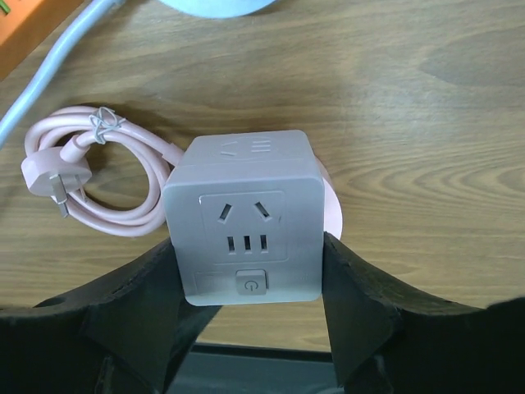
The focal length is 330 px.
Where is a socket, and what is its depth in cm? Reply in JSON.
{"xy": [244, 222], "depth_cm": 11.8}
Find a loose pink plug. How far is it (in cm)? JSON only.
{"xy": [48, 176], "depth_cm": 19.8}
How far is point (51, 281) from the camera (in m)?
0.311
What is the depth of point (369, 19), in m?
0.154
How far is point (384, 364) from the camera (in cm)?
6.9
